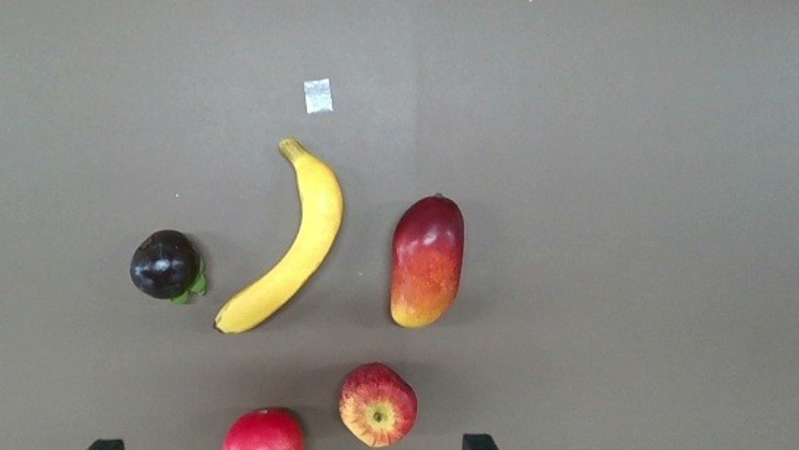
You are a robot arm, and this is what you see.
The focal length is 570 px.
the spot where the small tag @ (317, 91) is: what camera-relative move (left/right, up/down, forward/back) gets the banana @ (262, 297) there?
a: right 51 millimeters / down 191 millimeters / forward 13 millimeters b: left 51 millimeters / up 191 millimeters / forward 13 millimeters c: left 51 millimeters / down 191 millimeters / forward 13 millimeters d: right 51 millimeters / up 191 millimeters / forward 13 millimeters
d

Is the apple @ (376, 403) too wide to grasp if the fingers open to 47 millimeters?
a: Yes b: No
a

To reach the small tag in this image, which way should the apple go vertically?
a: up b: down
a

